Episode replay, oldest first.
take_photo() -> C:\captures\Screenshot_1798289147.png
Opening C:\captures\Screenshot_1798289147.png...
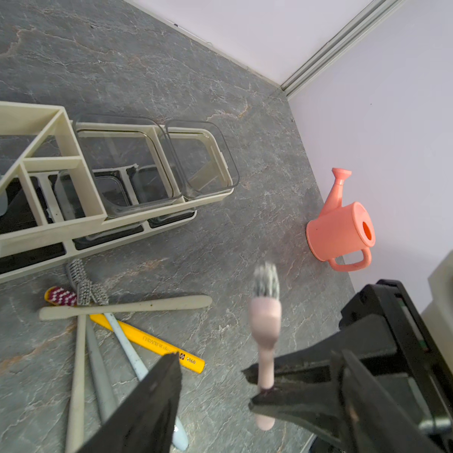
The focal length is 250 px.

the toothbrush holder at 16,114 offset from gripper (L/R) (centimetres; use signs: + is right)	-15.0
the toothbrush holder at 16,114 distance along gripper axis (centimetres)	11.2
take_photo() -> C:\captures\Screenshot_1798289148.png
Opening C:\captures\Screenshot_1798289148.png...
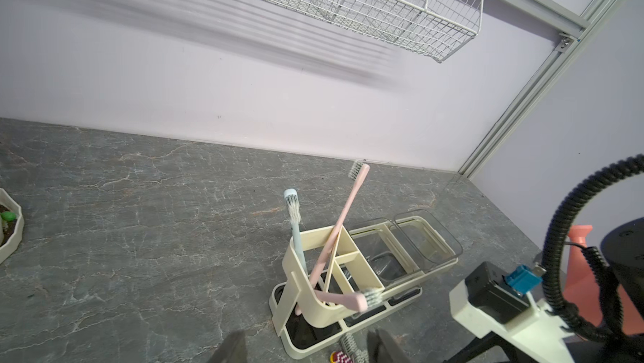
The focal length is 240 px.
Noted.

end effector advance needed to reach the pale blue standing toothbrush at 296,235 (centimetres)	11.8
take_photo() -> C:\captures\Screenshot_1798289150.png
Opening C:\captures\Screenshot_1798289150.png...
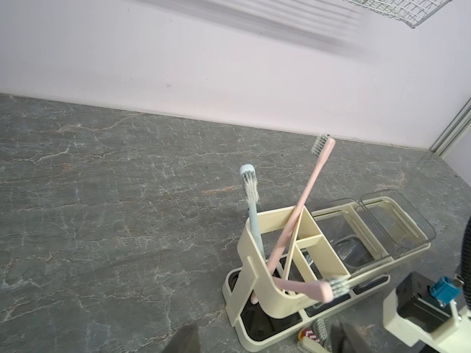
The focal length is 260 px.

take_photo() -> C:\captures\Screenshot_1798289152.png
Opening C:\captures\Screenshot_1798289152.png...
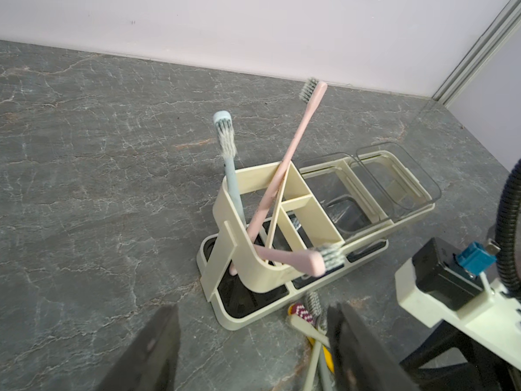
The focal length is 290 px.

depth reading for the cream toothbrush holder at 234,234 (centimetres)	21.0
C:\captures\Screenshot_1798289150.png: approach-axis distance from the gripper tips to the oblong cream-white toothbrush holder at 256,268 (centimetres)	10.6
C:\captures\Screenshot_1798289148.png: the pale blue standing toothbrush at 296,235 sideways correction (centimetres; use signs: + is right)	-0.5
